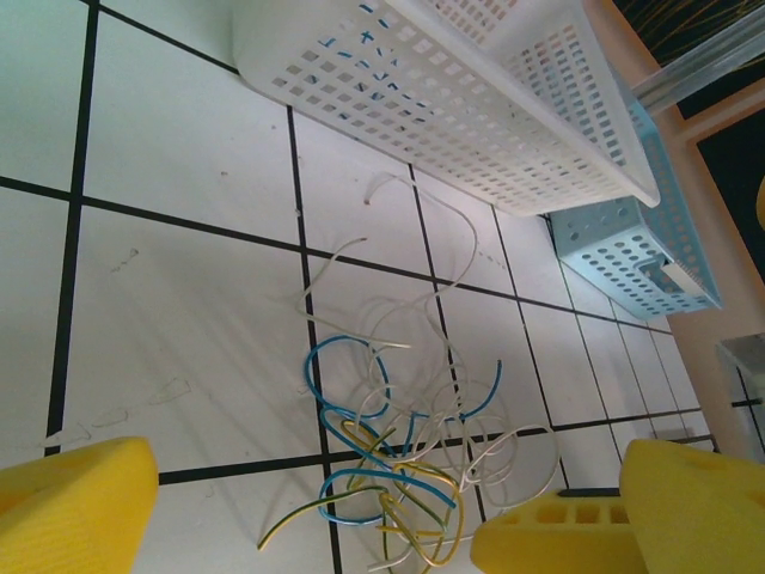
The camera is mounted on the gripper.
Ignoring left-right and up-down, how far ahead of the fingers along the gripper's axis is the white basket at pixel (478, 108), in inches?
7.8in ahead.
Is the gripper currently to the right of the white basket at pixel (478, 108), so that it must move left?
nope
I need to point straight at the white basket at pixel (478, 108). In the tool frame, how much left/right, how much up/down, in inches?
It's 1.9in to the right and 1.9in up.
